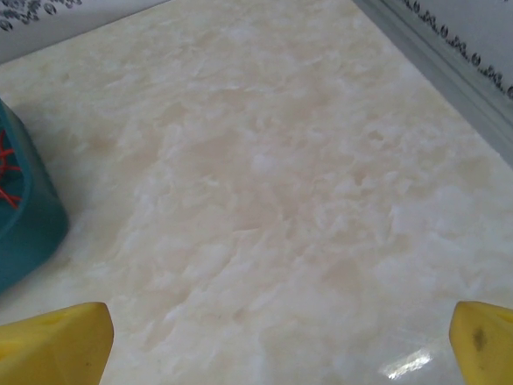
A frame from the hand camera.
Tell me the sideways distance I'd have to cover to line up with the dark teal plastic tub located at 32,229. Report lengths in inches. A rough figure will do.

8 in to the left

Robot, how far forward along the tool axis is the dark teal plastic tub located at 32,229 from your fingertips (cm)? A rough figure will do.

~16 cm

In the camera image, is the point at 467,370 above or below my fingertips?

below

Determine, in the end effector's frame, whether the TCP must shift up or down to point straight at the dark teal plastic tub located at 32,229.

down

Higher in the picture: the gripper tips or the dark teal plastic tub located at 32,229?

the dark teal plastic tub located at 32,229

